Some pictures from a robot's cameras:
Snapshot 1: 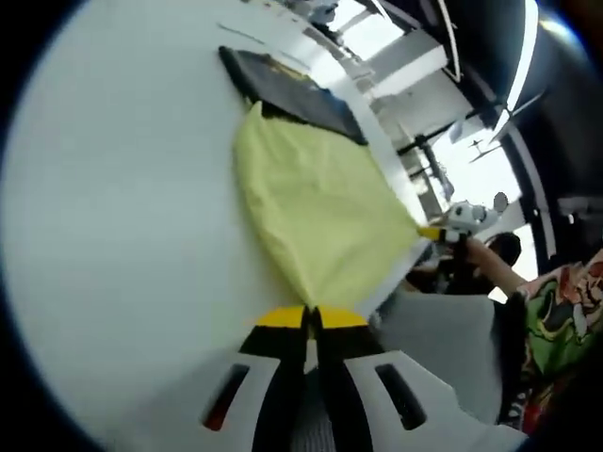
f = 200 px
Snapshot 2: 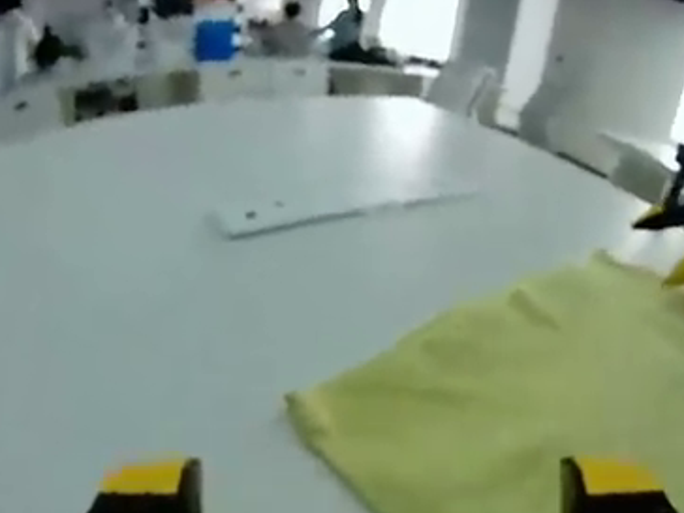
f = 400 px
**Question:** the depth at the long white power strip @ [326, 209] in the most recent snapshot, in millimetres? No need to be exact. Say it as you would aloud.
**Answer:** three hundred sixty-two millimetres

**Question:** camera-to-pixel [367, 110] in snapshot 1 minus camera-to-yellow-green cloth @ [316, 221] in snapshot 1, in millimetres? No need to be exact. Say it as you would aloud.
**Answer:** four hundred ninety-four millimetres

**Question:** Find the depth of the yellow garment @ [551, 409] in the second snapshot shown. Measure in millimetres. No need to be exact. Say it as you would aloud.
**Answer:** one hundred seventy-eight millimetres

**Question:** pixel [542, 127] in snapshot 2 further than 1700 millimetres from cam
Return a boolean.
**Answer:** true

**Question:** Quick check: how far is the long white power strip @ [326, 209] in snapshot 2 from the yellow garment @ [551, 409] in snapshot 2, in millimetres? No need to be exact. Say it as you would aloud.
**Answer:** two hundred fifty-three millimetres

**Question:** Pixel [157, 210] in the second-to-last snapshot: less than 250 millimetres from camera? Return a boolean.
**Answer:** true

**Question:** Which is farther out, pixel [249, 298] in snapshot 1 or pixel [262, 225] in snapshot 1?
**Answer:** pixel [262, 225] in snapshot 1

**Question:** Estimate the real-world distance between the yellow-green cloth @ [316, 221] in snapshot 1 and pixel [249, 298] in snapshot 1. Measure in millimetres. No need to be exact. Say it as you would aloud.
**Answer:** one hundred four millimetres

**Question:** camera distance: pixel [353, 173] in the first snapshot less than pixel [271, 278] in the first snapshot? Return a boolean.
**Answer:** false

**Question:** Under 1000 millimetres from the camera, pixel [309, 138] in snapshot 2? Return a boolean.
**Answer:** true

